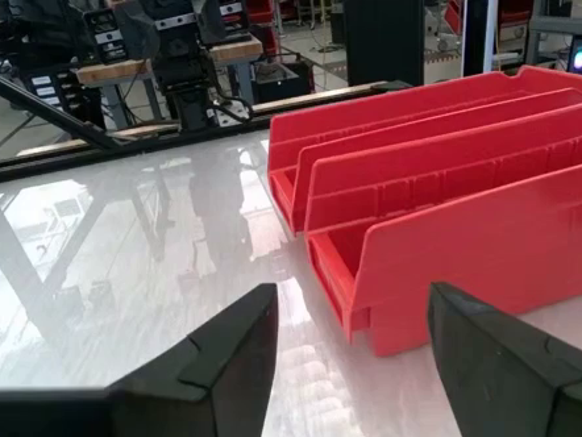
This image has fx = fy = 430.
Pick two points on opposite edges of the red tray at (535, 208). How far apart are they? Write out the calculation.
Physical size: about 13.3 cm
Edges: (509, 121), (549, 303)
Apparent size = sqrt((549 - 509)^2 + (303 - 121)^2) = 186 px
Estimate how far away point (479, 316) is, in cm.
8.4
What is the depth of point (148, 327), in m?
0.303
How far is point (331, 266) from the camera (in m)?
0.256
